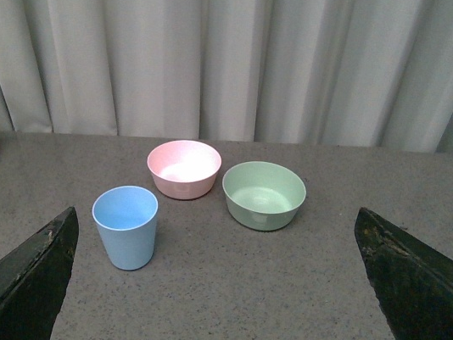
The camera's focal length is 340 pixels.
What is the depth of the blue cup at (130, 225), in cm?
41.6
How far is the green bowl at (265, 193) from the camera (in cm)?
50.1
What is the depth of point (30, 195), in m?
0.544
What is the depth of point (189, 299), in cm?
38.4
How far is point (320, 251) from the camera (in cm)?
44.5
